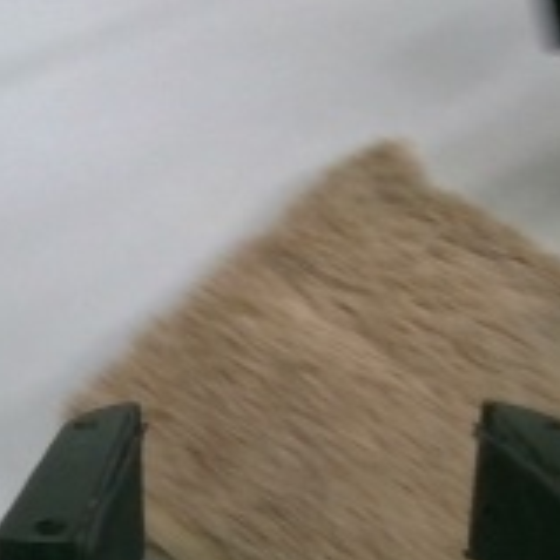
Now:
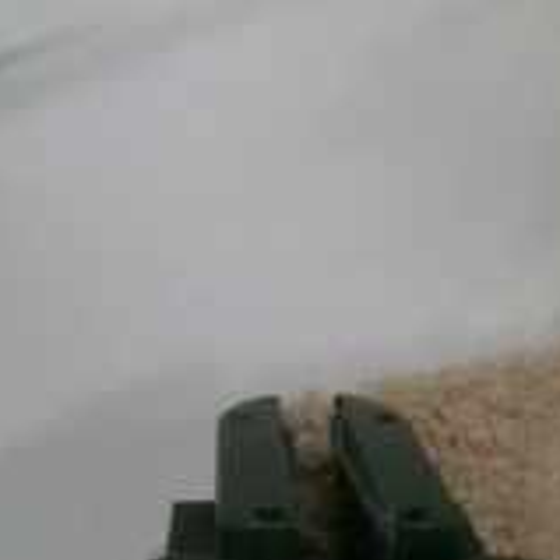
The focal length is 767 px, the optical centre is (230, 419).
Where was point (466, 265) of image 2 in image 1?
[193, 255]
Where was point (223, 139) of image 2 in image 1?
[3, 164]
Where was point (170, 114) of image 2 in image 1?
out of view
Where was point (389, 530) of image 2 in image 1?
on the gripper
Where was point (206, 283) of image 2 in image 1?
out of view
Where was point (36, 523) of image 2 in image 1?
out of view
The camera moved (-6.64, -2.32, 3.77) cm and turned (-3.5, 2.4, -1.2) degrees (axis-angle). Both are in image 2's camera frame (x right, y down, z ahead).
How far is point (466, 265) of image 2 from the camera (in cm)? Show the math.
Same point in image 1: (193, 255)
Lens distortion: small
Without the rotation = (193, 255) rotated by (3.5, -2.4, 1.2) degrees = (164, 204)
Parallax in x = 164 - 466 = -302 px
Pixels from centre = 164 - 230 = -66 px
Depth = (focal length * move right - pixels from centre * move ahead) / parallax = (767 * (-6.64) - (-66) * 3.77) / (-302) = (-5092.88 - (-248.82)) / (-302) = -4844.06 / (-302) = 16.0 cm
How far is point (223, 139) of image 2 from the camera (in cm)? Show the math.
Same point in image 1: (3, 164)
Lens distortion: small
Without the rotation = (3, 164) rotated by (3.5, -2.4, 1.2) degrees = (-32, 102)
Parallax in x = -32 - 223 = -255 px
Pixels from centre = -32 - 230 = -262 px
Depth = (focal length * move right - pixels from centre * move ahead) / parallax = (767 * (-6.64) - (-262) * 3.77) / (-255) = (-5092.88 - (-987.74)) / (-255) = -4105.14 / (-255) = 16.1 cm
